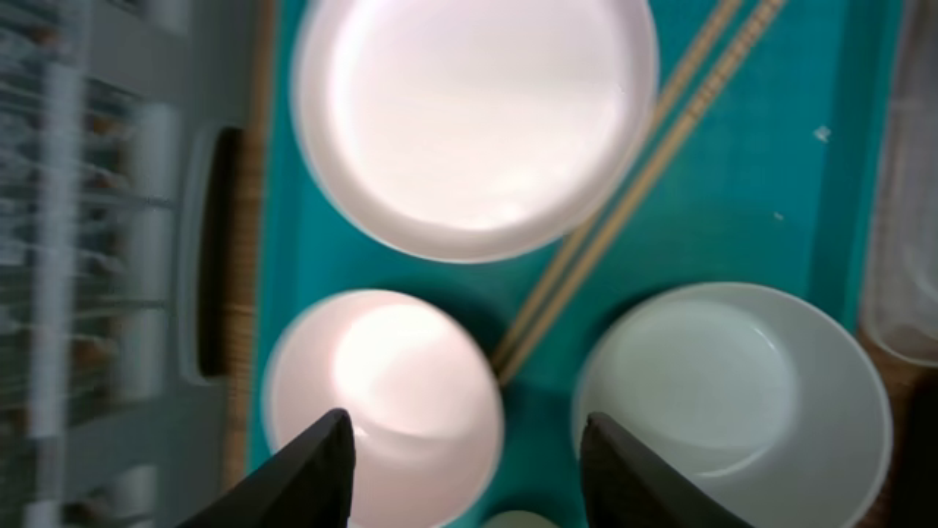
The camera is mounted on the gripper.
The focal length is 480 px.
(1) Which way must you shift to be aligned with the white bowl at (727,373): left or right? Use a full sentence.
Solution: Relative to my fingers, the white bowl at (727,373) is on my right.
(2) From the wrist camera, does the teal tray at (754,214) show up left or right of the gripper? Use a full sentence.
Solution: The side of the gripper that the teal tray at (754,214) is on is the right.
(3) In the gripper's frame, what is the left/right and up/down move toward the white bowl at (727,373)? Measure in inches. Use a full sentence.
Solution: In the tool frame, pointing the fingers straight at the white bowl at (727,373) calls for a shift of 5.1in right and 3.0in down.
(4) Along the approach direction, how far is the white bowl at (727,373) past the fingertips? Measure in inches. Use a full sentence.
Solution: Depth-wise, along the approach, the white bowl at (727,373) lies in front of the fingers by 4.6in.
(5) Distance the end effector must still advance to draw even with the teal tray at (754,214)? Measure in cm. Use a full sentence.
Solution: Only counting the approach direction, the teal tray at (754,214) is forward of the fingertip plane by 14.9cm.
